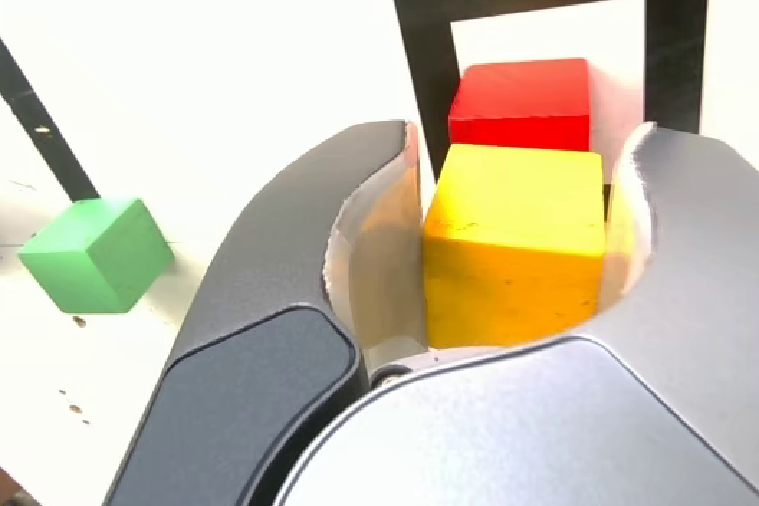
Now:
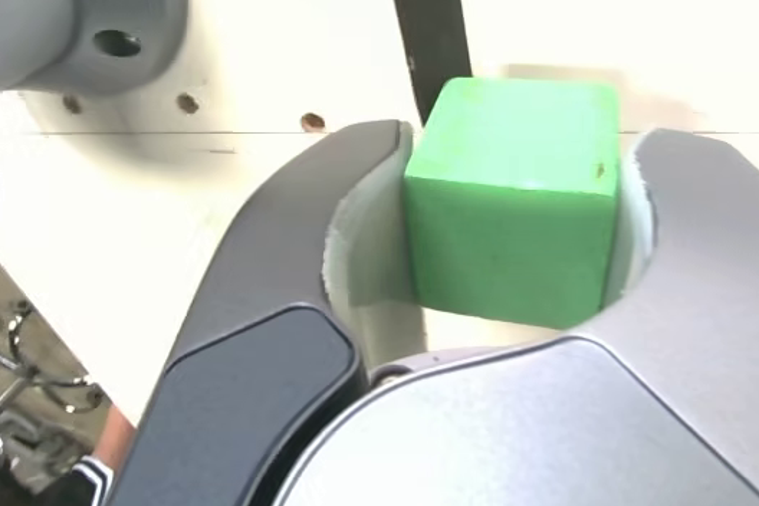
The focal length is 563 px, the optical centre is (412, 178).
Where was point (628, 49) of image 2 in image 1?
[177, 200]
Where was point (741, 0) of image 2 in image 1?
[212, 177]
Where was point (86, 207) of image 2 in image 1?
out of view
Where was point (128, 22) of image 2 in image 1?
out of view
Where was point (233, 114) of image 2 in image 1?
out of view
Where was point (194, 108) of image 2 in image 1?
out of view
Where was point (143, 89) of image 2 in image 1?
out of view
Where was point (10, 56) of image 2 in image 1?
out of view
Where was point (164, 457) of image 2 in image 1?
on the gripper
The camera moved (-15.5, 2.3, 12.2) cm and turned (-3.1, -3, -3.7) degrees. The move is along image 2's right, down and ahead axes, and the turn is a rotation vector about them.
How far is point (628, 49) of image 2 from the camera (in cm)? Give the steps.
Same point in image 1: (177, 200)
Lens distortion: small
With the camera's turn undone = (177, 200) rotated by (3.1, 3, 3.7) degrees = (211, 155)
Disparity in x = 211 - 628 = -417 px
Pixels from centre = 211 - 412 = -201 px
Depth = (focal length · move right - pixels from centre · move ahead) / disparity = (563 · (-15.5) - (-201) · 12.2) / (-417) = (-8726.5 - (-2452.2)) / (-417) = -6274.3 / (-417) = 15.0 cm
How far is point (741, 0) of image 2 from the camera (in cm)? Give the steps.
Same point in image 1: (212, 177)
Lens distortion: small
With the camera's turn undone = (212, 177) rotated by (3.1, 3, 3.7) degrees = (246, 135)
Disparity in x = 246 - 741 = -495 px
Pixels from centre = 246 - 412 = -166 px
Depth = (focal length · move right - pixels from centre · move ahead) / disparity = (563 · (-15.5) - (-166) · 12.2) / (-495) = (-8726.5 - (-2025.2)) / (-495) = -6701.3 / (-495) = 13.5 cm
